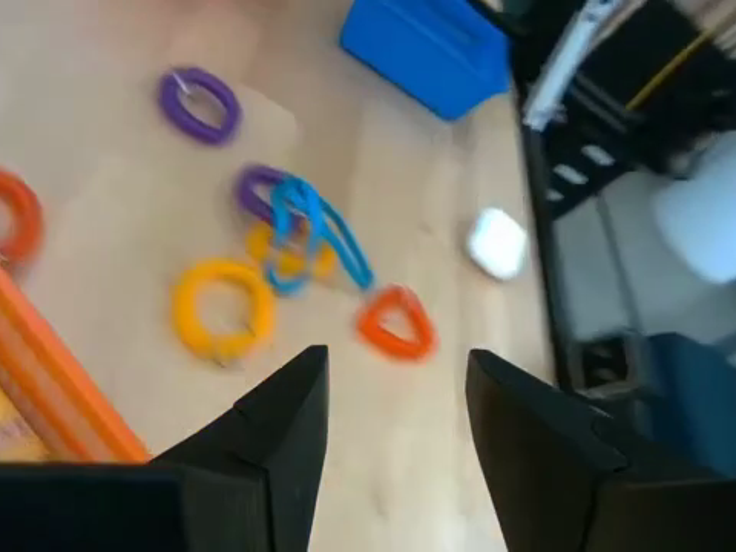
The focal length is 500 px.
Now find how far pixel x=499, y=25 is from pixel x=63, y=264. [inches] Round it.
23 inches
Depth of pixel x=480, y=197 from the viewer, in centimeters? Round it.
47 centimeters
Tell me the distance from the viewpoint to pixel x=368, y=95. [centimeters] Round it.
45 centimeters
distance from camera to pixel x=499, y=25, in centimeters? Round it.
63 centimeters
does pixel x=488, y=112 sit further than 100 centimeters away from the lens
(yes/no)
No
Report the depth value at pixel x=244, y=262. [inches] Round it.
11 inches
